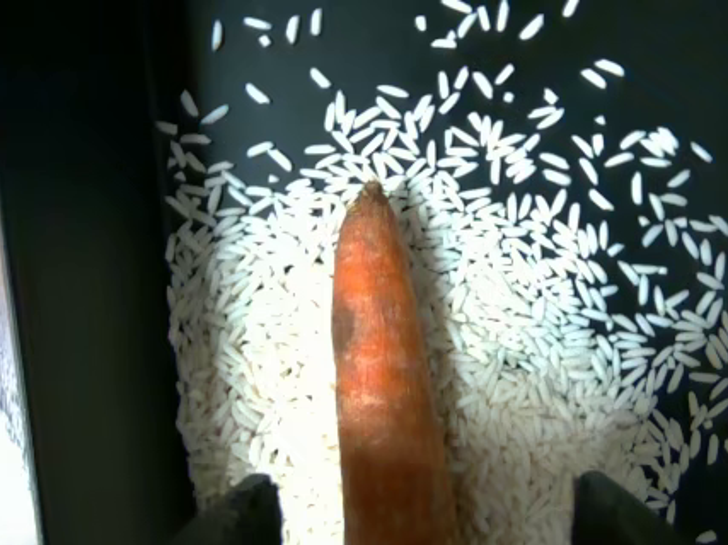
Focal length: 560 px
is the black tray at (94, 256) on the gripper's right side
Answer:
no
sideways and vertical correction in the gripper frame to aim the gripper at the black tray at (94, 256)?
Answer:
The alignment correction needed for the black tray at (94, 256) in the end effector's frame is 6 centimetres to the left and 3 centimetres up.
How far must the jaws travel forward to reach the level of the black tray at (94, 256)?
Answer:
The black tray at (94, 256) lies ahead of the gripper tips, along the gripper axis, by 3 centimetres.
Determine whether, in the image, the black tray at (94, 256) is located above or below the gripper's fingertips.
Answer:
In the image, the black tray at (94, 256) is above the gripper's fingertips.
